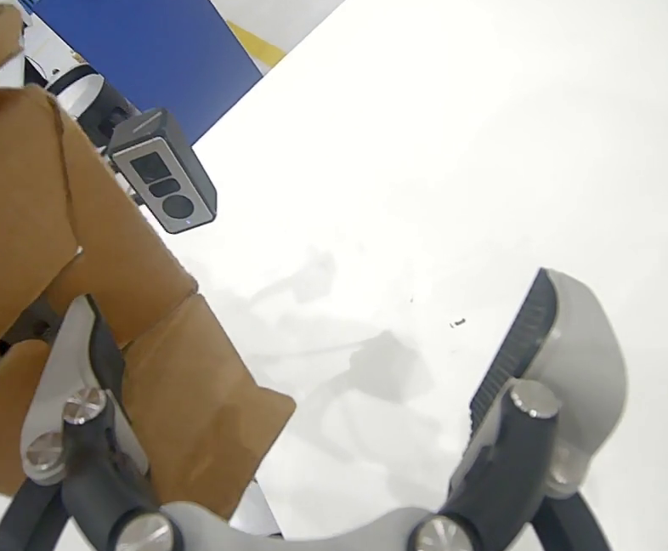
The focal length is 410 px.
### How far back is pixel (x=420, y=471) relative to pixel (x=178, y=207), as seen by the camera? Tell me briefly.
6 cm more distance.

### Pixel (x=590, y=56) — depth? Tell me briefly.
Around 39 cm.

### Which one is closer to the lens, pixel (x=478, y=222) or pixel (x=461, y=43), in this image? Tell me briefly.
Pixel (x=478, y=222) is closer.

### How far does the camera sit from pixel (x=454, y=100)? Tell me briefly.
Around 43 cm.

